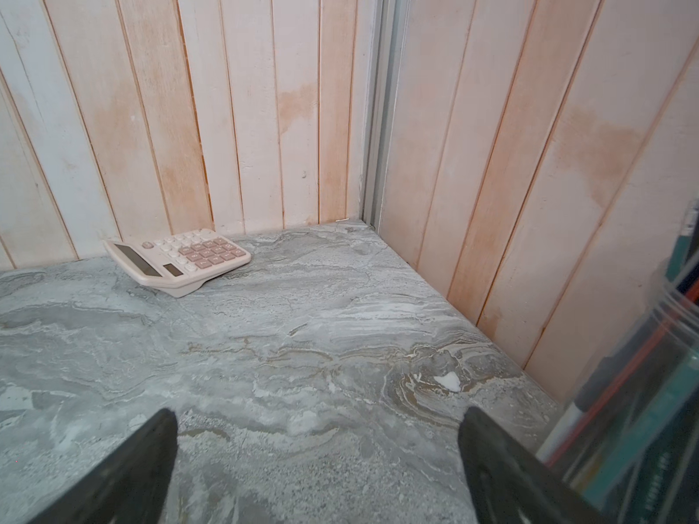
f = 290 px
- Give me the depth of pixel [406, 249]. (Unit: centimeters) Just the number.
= 47.6
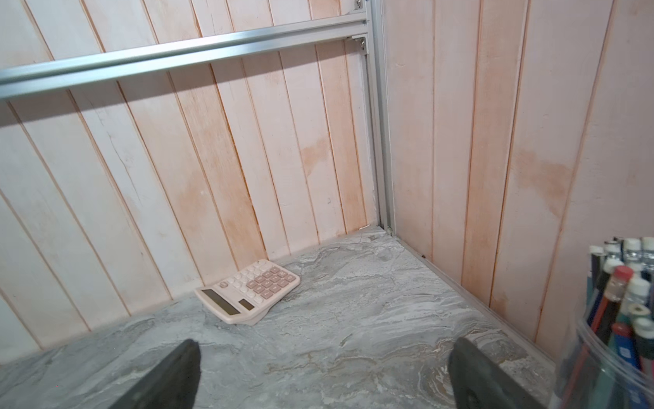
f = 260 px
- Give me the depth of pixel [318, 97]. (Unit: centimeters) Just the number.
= 48.0
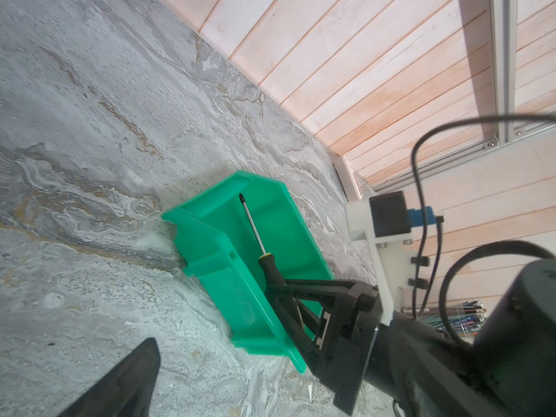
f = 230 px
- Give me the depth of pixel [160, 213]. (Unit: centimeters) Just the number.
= 23.3
